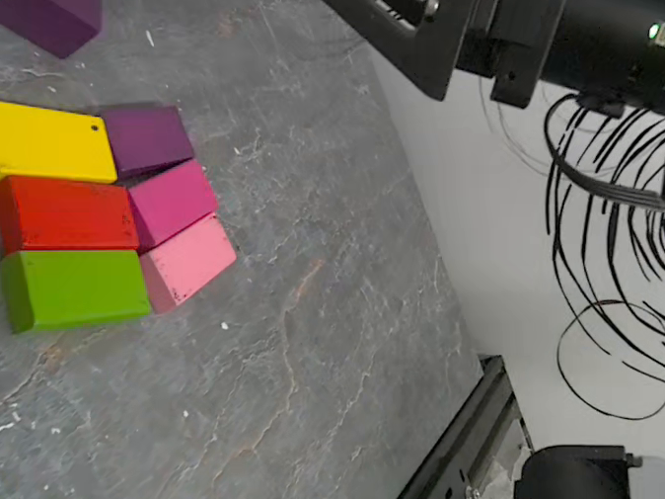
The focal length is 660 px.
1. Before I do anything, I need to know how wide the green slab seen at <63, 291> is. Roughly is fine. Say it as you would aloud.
three centimetres
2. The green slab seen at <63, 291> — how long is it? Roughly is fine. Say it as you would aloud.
six centimetres
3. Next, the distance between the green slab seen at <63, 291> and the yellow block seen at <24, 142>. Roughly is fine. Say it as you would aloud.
six centimetres
